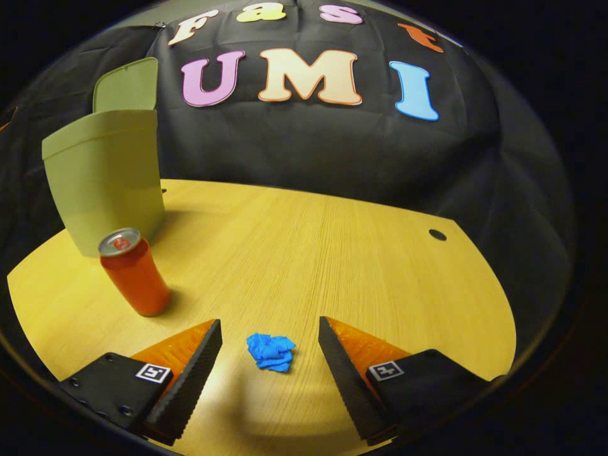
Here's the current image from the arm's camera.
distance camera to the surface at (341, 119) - 24.2 in.
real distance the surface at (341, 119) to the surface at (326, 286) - 24.4 in.
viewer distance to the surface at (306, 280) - 10.8 in.
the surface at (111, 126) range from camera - 6.3 in.
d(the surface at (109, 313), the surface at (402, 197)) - 33.7 in.
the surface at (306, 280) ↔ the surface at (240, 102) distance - 29.3 in.
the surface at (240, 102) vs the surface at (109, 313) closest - The surface at (109, 313).
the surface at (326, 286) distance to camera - 10.6 in.
